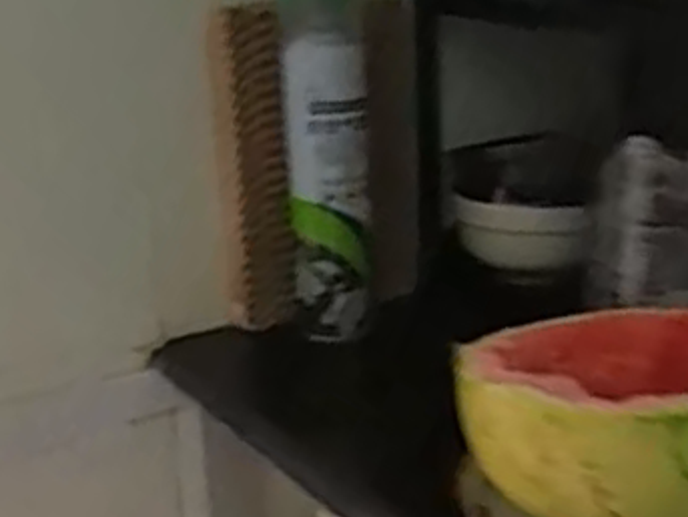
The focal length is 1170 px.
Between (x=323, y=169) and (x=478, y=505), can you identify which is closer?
(x=478, y=505)

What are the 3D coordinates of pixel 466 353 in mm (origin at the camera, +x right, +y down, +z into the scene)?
(61, 47, 579)

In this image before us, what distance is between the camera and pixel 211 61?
3.375 ft

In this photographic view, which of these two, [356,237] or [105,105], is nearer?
[356,237]

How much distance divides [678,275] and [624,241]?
0.043 m

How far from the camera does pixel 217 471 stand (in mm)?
1065

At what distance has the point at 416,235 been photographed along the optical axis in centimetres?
107.0

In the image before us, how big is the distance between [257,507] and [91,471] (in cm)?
15.7

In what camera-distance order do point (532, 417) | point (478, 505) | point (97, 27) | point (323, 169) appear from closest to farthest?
point (532, 417)
point (478, 505)
point (323, 169)
point (97, 27)

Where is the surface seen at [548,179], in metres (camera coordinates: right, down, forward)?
(0.169, -0.066, 0.969)

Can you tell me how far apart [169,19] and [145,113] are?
91 mm

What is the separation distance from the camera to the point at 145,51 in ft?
3.642

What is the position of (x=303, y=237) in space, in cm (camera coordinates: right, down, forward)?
(-3.3, -1.7, 96.4)

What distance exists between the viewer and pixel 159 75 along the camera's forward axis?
3.581 feet

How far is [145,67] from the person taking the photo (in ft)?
3.631

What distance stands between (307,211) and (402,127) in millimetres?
173

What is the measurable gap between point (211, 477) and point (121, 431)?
0.311 feet

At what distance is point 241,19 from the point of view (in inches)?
39.85

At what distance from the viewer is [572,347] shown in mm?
653

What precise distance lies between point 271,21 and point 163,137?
15.0 centimetres

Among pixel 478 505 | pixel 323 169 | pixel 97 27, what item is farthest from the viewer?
pixel 97 27

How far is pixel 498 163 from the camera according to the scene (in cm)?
102.4

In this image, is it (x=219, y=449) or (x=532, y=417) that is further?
(x=219, y=449)
